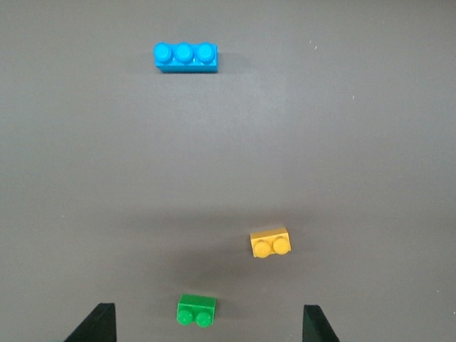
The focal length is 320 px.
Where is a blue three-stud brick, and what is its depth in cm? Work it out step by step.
Pixel: (174, 57)
Edge pixels: (155, 57), (217, 57)
Apparent size = 217 - 155 = 62 px
Real size ≈ 9.2 cm
Depth = focal length · real size / apparent size = 320 · 9.2 / 62 = 47.5 cm
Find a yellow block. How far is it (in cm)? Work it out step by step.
Pixel: (267, 241)
Edge pixels: (252, 246), (289, 239)
Apparent size = √((289 - 252)² + (246 - 239)²) = 38 px
Real size ≈ 5.9 cm
Depth = focal length · real size / apparent size = 320 · 5.9 / 38 = 49.7 cm
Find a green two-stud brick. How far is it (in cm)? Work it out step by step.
Pixel: (194, 308)
Edge pixels: (178, 309), (214, 312)
Apparent size = √((214 - 178)² + (312 - 309)²) = 36 px
Real size ≈ 6.1 cm
Depth = focal length · real size / apparent size = 320 · 6.1 / 36 = 54.2 cm
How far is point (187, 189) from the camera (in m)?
0.543
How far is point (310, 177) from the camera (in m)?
0.540
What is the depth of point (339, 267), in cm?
56.2
